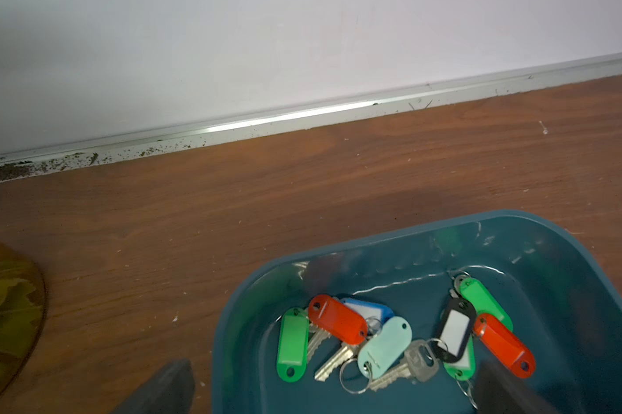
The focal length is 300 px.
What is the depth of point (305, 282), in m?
0.219
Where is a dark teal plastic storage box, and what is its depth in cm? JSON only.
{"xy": [604, 377], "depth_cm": 19.4}
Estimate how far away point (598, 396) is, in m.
0.198
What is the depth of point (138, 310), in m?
0.242
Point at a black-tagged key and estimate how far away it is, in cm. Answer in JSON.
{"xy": [454, 329], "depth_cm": 22.5}
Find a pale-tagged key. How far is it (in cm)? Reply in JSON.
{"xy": [413, 368], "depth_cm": 21.6}
